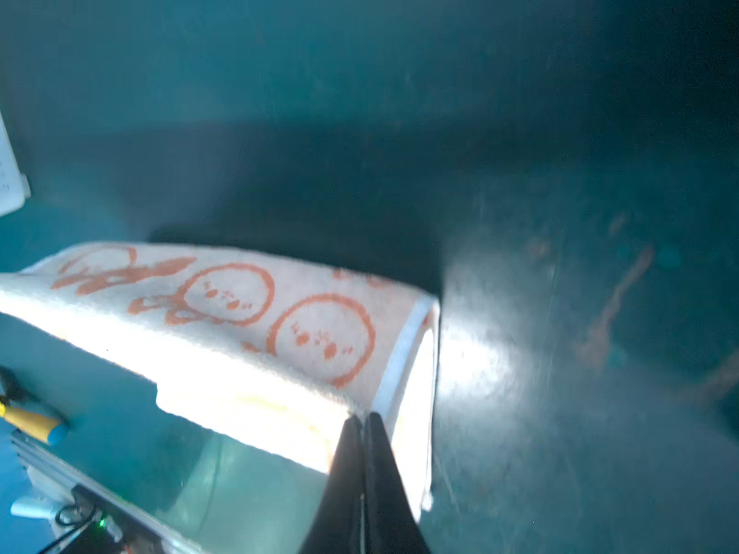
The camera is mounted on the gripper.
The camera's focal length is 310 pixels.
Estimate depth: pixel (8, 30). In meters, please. 0.218 meters
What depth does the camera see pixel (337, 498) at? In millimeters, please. 66 millimeters
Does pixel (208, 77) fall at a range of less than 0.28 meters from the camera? yes
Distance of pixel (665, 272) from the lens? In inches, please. 5.1 inches
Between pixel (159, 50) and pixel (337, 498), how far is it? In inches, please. 9.4 inches
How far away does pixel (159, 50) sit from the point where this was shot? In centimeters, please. 17.7 centimeters
